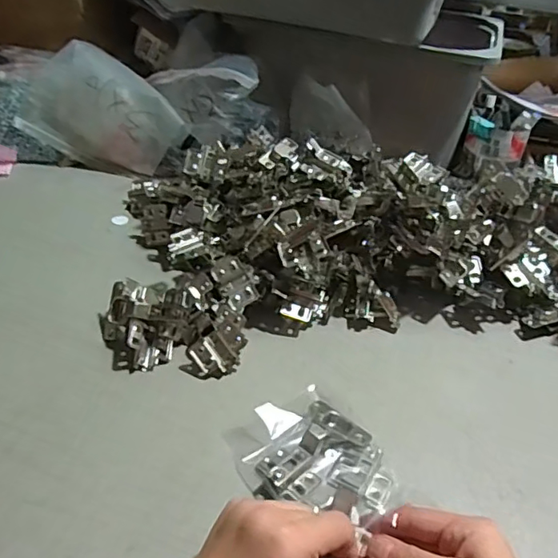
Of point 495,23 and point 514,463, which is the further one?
point 495,23

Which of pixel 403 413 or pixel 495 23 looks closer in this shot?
pixel 403 413

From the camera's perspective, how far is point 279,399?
20.11 inches

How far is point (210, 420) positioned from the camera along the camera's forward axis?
48.9 centimetres

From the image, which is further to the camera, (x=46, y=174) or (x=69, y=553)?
(x=46, y=174)

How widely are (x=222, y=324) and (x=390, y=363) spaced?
17.9 cm

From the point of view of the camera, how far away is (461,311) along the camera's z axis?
2.112 feet

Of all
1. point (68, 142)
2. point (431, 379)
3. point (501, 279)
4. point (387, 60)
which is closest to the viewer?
point (431, 379)

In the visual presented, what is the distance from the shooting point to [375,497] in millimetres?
435

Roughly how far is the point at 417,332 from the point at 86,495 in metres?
0.369

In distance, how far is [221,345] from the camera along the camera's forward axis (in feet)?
1.746

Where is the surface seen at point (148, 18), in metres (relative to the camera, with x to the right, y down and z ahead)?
(-0.204, -0.407, 0.849)

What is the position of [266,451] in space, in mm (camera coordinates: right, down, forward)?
(-10, 145, 461)

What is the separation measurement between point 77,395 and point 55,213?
0.343 meters

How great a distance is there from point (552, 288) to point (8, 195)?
2.389 ft

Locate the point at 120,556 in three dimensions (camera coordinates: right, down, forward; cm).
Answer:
(-11.2, 19.6, 38.8)

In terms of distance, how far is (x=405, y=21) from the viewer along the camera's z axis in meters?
0.712

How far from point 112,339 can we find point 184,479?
0.178m

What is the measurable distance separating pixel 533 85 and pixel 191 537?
3.178ft

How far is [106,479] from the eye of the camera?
435mm

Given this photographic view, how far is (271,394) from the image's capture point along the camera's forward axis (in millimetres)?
515

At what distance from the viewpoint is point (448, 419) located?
514 mm

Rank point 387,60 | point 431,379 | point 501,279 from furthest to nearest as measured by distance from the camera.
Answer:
point 387,60
point 501,279
point 431,379
